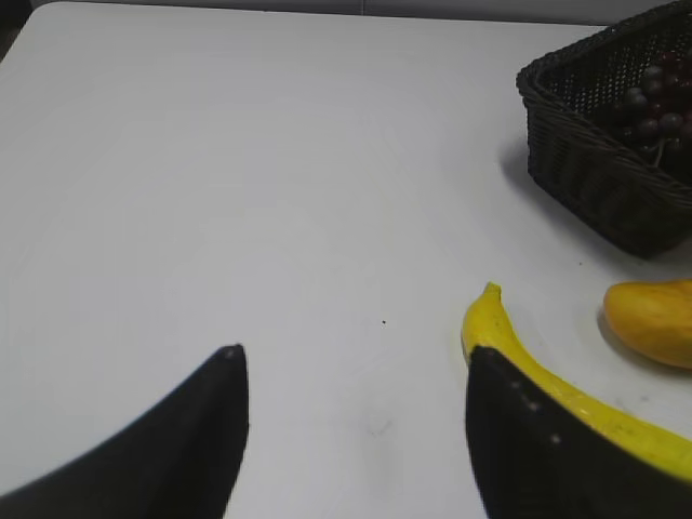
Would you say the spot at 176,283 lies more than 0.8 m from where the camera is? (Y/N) N
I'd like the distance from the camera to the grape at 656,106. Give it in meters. Approximately 0.515 m
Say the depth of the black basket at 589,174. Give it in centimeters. Approximately 41.9 cm
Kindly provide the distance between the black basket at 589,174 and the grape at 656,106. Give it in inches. Approximately 6.5 in
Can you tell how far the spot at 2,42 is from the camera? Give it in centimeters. Approximately 68.1 cm
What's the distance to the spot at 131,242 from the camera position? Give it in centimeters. Approximately 42.5 cm
